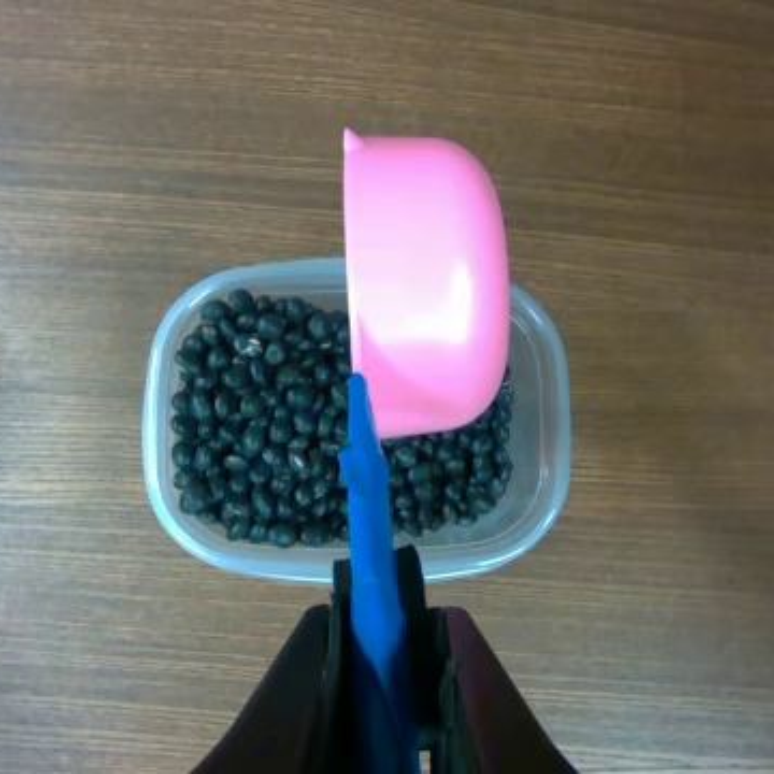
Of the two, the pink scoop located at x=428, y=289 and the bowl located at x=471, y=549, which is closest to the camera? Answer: The pink scoop
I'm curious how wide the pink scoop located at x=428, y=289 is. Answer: 32 millimetres
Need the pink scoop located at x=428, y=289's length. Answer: 62 millimetres
